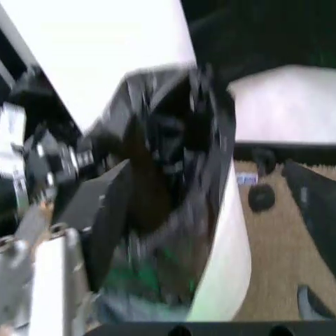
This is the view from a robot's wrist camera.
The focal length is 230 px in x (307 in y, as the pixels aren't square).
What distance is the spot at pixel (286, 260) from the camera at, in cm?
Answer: 44.8 centimeters.
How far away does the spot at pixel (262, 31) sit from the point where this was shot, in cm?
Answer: 39.1 centimeters.
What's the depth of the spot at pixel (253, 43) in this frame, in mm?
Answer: 411 millimeters.
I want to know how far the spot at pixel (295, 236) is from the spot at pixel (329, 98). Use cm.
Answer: 22.0 centimeters.
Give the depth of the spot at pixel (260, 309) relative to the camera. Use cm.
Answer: 42.0 centimeters.
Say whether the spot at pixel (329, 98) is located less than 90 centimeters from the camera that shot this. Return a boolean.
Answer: True
